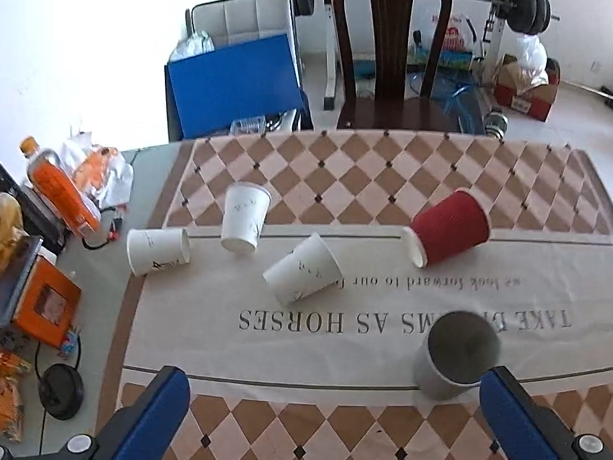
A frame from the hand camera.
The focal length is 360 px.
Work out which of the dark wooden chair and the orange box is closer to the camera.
the orange box
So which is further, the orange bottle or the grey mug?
the orange bottle
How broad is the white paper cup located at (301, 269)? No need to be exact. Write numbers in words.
sixty-one millimetres
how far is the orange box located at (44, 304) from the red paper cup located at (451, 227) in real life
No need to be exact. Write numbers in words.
six hundred thirty-one millimetres
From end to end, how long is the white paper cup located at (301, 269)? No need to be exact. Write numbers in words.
ninety-one millimetres
